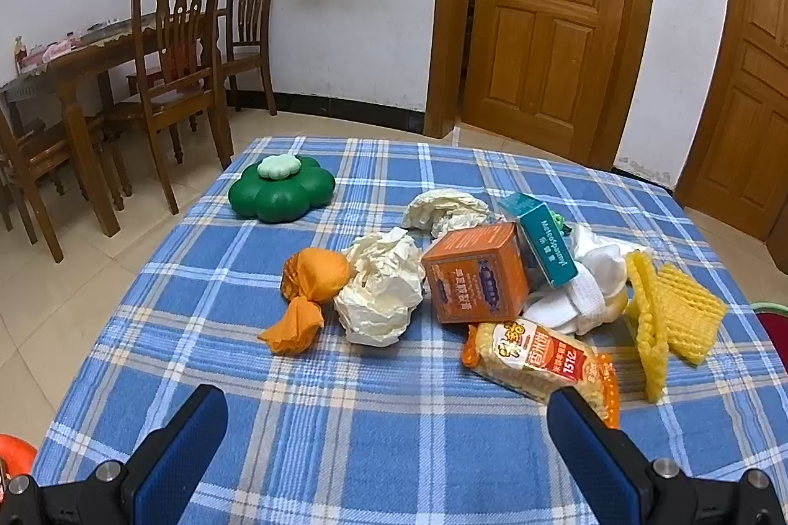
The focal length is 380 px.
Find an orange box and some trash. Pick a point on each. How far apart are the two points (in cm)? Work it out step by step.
Orange box: at (475, 275), depth ≈ 20.4 cm
Trash: at (375, 306), depth ≈ 20.2 cm
Offset across the image ≈ 5.6 cm
Depth offset = 20.4 − 20.2 = 0.2 cm
Distance = √(offset across the image² + depth offset²) = √(5.6² + 0.2²) = 5.6 cm
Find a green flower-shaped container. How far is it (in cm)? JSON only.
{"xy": [255, 197], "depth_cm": 30.6}
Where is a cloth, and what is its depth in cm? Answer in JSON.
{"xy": [382, 504], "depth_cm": 15.4}
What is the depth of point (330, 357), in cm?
21.7
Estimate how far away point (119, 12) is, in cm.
150.2
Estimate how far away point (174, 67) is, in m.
1.070
